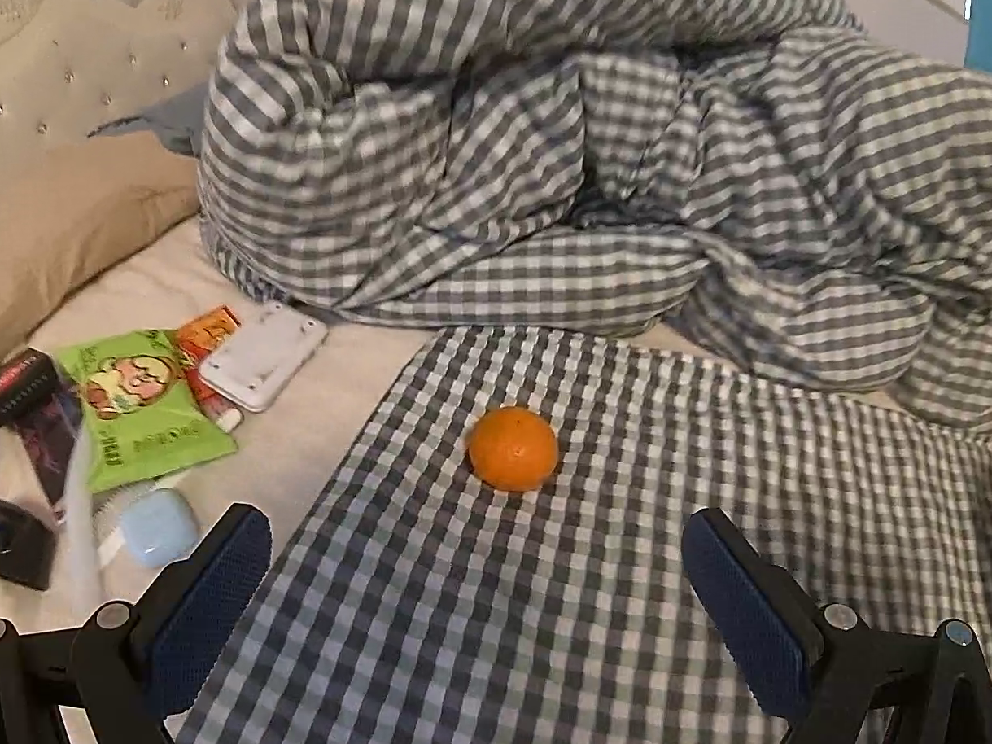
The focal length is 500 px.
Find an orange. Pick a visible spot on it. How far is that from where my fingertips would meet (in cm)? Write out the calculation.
Where the fingertips would meet: pixel (474, 498), depth ≈ 13.1 cm
Orange: pixel (509, 443), depth ≈ 30.0 cm
Forward = object depth - fingertip depth = 30.0 - 13.1 = 16.9 cm
Right of the fingertips ≈ 2.1 cm
Down from the fingertips ≈ 1.1 cm
Distance = √(forward² + right² + down²) = √(16.9² + 2.1² + 1.1²) = 17.1 cm
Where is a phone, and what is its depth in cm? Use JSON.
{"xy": [270, 347], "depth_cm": 37.6}
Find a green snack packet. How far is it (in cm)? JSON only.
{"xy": [143, 417], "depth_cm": 27.6}
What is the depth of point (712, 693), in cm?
20.0
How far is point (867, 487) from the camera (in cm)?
30.1
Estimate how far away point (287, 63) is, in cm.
23.8
